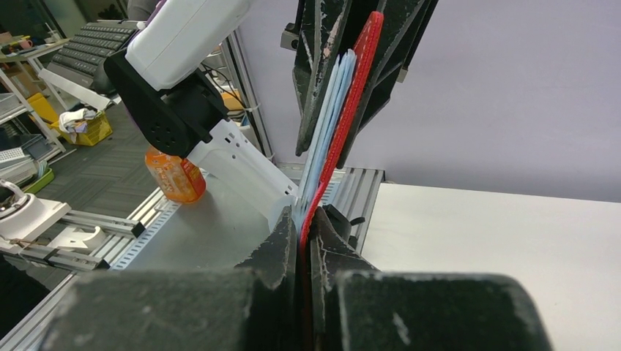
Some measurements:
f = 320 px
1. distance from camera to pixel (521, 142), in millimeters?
593 mm
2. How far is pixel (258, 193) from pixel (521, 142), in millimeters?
507 mm
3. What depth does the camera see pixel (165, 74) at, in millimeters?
328 mm
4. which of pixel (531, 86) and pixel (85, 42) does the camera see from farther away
pixel (85, 42)
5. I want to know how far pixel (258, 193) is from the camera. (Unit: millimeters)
417 mm
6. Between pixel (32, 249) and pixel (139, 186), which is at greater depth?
pixel (139, 186)
